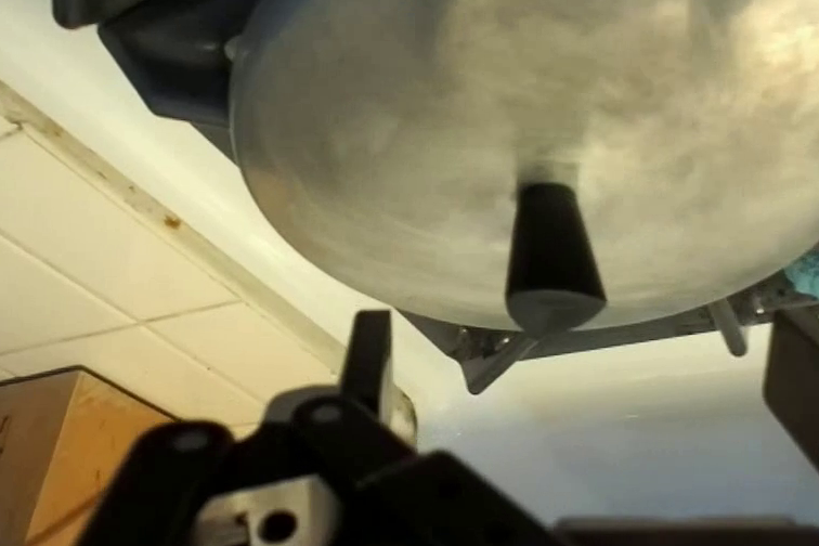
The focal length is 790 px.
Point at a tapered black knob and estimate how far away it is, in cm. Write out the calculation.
Position in the image: (554, 251)
Edge pixels: (521, 184), (564, 330)
Size in pixels = sqrt((564 - 521)^2 + (330 - 184)^2) = 152 px
True size ≈ 3.7 cm
Depth = focal length * true size / size in pixels = 790 * 3.7 / 152 = 19.2 cm
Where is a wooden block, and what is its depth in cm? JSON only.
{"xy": [11, 468], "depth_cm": 37.5}
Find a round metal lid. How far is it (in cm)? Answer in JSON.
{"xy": [660, 67], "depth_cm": 16.0}
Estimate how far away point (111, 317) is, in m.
0.350
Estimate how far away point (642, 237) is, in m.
0.207
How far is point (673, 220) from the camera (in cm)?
20.0
